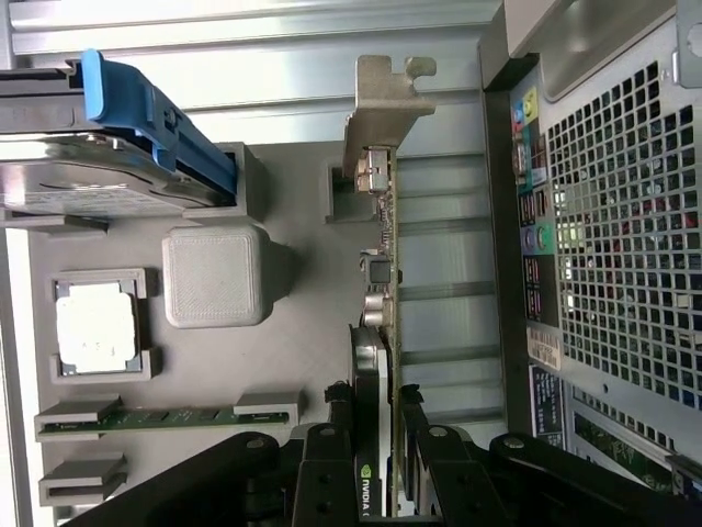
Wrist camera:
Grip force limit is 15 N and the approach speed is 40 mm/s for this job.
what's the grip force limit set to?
The grip force limit is 15 N.

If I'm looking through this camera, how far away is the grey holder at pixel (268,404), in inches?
9 inches

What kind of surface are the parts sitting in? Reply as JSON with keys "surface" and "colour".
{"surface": "fixture plate with holders", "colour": "grey"}

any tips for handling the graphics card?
Hold it by its edges or bracket and keep off the exposed components and contacts.

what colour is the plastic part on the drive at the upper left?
It's blue.

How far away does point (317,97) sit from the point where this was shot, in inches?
10 inches

